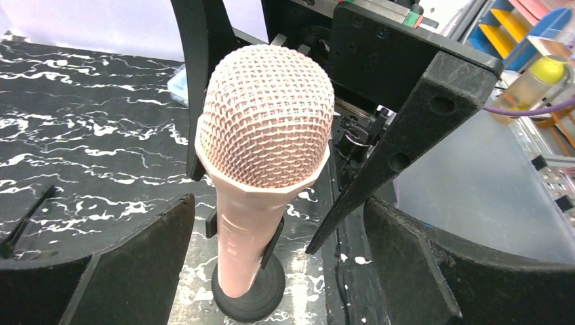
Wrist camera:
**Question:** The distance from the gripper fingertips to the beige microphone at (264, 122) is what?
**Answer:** roughly 6.8 cm

